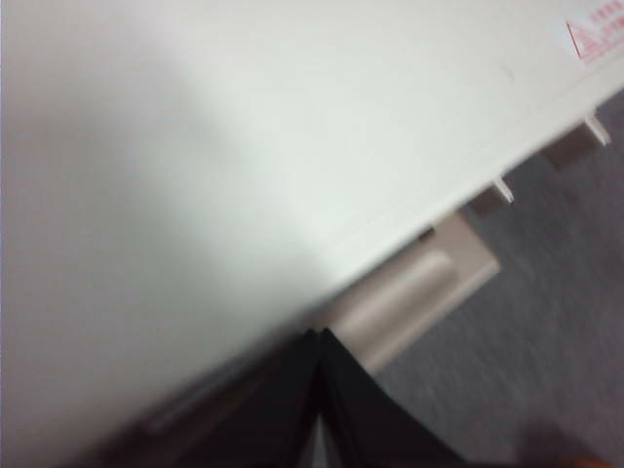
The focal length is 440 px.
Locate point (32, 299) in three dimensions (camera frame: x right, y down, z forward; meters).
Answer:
(-0.067, 0.015, 0.104)

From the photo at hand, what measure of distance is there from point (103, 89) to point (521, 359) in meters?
0.349

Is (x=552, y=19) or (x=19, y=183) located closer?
(x=19, y=183)

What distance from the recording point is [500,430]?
1.090 feet

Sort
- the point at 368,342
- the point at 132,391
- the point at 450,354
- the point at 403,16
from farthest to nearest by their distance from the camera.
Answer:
the point at 450,354, the point at 403,16, the point at 368,342, the point at 132,391

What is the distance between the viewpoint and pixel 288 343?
0.125 m

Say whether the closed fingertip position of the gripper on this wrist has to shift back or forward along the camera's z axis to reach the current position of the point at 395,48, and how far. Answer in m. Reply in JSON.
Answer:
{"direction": "forward", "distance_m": 0.023}

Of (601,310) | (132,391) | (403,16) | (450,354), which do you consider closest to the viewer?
(132,391)

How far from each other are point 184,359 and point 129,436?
21 millimetres

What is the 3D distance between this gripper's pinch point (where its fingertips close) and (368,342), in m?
0.014

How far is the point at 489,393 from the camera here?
1.112 feet

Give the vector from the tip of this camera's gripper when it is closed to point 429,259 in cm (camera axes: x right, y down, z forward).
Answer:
(3.4, -2.2, 1.8)

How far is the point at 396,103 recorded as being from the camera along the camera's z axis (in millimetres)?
142

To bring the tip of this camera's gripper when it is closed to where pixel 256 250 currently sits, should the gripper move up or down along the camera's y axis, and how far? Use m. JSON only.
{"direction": "up", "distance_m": 0.025}

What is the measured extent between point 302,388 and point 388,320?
47 millimetres

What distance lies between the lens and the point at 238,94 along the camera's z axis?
12.9 cm

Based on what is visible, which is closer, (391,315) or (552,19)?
(391,315)

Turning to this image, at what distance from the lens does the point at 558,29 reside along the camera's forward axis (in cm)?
16.9

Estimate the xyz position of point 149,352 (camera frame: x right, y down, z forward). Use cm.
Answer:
(-4.1, 2.9, 10.8)

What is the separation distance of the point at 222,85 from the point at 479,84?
86 mm

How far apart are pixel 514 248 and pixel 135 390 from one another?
1.157 ft

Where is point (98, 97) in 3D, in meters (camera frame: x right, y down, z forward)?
(-0.059, -0.037, 0.118)

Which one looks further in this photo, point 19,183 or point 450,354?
point 450,354

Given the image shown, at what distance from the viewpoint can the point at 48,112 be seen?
0.376 ft

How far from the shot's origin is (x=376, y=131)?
0.138 m

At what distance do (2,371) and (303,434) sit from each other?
0.069m

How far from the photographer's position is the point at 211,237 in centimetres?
11.7
